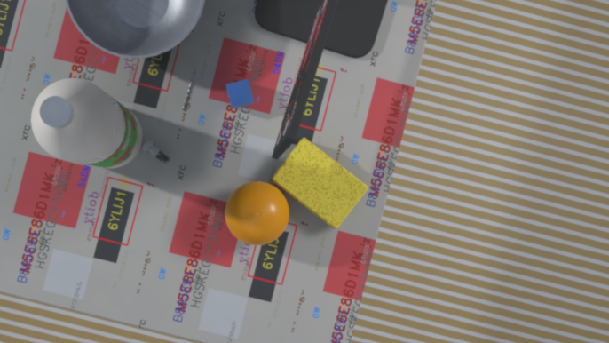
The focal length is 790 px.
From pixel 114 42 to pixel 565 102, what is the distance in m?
1.37

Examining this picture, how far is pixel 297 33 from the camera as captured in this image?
3.526 feet

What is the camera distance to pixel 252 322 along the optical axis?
1.07m

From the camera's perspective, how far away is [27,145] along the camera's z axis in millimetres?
1052

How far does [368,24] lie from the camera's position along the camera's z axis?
108.3cm

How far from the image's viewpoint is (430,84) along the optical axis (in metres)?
2.03

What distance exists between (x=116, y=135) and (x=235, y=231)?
222mm

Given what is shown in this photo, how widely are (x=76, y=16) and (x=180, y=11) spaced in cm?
13.8

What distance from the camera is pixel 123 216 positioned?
1059mm

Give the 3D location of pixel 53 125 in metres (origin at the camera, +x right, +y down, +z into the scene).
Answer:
(-0.242, -0.044, 0.750)

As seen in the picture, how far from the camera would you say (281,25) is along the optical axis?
107.3 cm

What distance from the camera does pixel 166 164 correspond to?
1065 millimetres

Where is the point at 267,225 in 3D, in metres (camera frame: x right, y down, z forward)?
(-0.047, 0.068, 0.999)

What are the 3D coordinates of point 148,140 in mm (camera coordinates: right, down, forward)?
(-209, -41, 1048)

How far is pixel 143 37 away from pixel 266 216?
298 millimetres

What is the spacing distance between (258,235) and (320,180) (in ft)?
0.38

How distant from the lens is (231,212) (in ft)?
3.30
